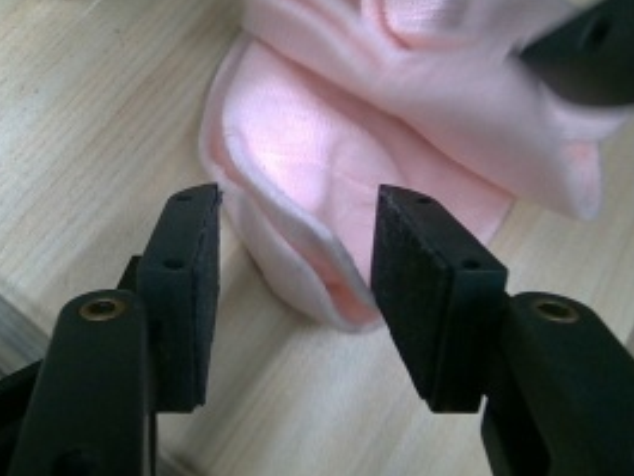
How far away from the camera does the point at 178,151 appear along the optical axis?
12.8 cm

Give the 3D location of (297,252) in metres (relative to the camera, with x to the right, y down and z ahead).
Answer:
(-0.004, 0.003, 0.105)

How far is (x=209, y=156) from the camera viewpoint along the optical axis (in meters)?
0.125

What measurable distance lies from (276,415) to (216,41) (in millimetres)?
97

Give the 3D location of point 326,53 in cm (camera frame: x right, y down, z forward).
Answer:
(0.2, -3.7, 10.5)

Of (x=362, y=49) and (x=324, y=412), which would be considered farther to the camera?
(x=324, y=412)

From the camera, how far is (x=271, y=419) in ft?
0.407

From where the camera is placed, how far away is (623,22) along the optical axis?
0.230ft

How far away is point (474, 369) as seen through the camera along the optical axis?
0.237 feet

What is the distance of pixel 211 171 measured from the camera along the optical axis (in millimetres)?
125

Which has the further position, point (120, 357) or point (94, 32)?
point (94, 32)

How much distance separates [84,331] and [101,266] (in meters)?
0.063

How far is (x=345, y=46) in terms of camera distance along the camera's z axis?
0.341 ft

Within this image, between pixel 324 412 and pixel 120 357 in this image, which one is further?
pixel 324 412

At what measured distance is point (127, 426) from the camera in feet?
0.157

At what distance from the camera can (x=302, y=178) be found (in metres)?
0.113

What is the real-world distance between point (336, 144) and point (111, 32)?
66 millimetres

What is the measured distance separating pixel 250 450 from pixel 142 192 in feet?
0.219

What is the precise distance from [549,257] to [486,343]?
0.094 m

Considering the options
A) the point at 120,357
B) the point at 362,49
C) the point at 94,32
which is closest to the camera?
the point at 120,357

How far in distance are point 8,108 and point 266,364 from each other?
88 mm

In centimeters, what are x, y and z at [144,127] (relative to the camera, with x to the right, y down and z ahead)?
(-4.3, -2.8, 12.6)

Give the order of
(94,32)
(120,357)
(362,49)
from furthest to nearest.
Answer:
(94,32)
(362,49)
(120,357)
